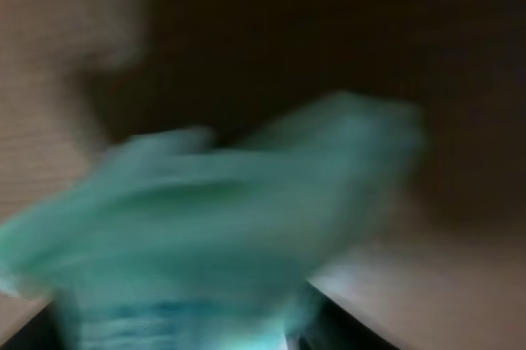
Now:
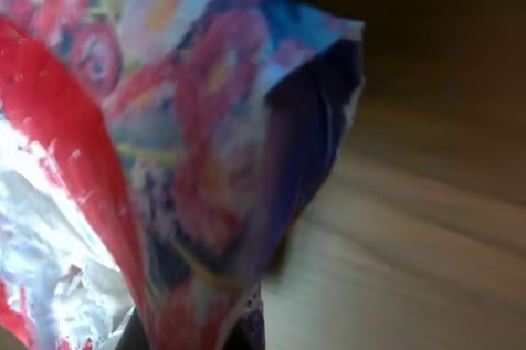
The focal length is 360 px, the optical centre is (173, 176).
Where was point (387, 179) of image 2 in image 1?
out of view
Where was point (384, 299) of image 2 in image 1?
out of view
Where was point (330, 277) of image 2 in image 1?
out of view
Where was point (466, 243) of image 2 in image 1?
out of view
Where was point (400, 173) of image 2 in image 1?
out of view
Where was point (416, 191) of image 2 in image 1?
out of view
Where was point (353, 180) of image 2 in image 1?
out of view
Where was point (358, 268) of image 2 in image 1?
out of view
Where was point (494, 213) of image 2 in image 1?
out of view
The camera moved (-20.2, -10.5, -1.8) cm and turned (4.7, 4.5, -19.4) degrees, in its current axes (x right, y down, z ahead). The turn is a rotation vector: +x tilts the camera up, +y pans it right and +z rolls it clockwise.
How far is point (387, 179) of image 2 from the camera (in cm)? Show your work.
Same point in image 1: out of view, so can't triangulate
Estimated depth ≈ 11.5 cm
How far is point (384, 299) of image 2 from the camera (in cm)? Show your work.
Same point in image 1: out of view, so can't triangulate
Estimated depth ≈ 13.2 cm
